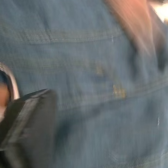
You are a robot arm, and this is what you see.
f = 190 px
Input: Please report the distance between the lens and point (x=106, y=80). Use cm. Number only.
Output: 21.1
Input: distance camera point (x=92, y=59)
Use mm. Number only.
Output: 215
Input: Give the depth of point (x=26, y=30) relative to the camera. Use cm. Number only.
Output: 17.6
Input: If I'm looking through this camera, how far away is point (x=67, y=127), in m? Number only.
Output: 0.147
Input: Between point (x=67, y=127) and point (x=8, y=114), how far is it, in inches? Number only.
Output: 3.1
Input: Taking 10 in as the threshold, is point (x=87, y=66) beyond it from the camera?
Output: No
